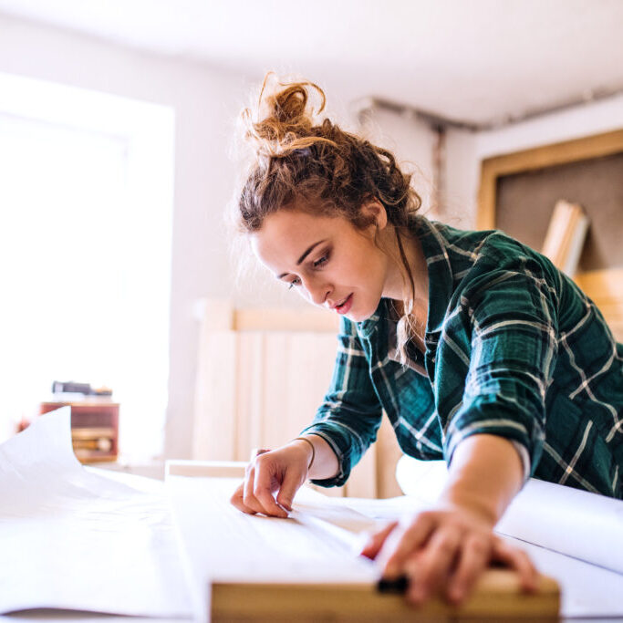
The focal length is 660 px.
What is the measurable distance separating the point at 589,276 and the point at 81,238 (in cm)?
204

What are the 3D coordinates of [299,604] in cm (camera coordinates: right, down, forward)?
(-1, 16, 36)

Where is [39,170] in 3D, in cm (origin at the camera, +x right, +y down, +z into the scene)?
(-101, -53, 244)

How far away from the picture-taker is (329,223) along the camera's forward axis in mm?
894

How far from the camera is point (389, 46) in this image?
7.55ft

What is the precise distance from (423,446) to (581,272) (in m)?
1.95

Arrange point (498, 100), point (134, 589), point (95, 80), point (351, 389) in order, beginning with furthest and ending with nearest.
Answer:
1. point (498, 100)
2. point (95, 80)
3. point (351, 389)
4. point (134, 589)

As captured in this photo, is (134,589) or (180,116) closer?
(134,589)

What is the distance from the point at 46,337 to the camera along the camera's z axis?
7.97 feet

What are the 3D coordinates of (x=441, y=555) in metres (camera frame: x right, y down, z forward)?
(0.07, 0.14, 0.38)

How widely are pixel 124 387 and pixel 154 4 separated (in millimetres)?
1356

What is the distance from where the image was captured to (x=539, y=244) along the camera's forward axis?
9.46ft

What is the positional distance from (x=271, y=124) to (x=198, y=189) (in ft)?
5.00

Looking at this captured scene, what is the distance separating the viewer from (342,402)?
1135 mm

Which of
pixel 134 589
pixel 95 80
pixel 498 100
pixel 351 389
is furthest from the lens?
pixel 498 100

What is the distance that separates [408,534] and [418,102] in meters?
2.70

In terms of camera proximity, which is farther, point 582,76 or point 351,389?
point 582,76

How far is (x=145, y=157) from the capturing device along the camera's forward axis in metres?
2.58

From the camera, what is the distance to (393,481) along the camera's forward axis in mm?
1978

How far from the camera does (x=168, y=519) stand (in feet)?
2.82

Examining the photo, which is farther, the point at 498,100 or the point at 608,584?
the point at 498,100

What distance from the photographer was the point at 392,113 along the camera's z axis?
291cm

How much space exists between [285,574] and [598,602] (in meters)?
0.32
